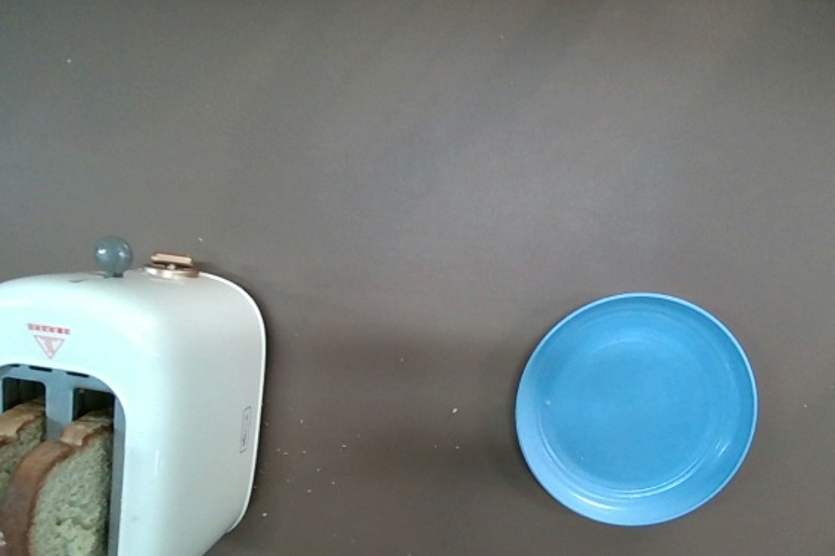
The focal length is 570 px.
Operator: Does the blue plate at 638,406 measure less than 4 inches from side to side? Answer in JSON.
Robot: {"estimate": false}
Operator: How far into the scene is the blue plate at 638,406, counting from the camera (inches)? Answer in JSON.
Robot: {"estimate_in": 19.3}
Operator: Estimate the camera's range to the toaster at 158,342. (Unit: inches) Answer in JSON.
Robot: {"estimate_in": 13.2}
Operator: Straight-line distance, the toaster at 158,342 to the blue plate at 638,406 (inches)? Answer in JSON.
Robot: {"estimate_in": 14.4}
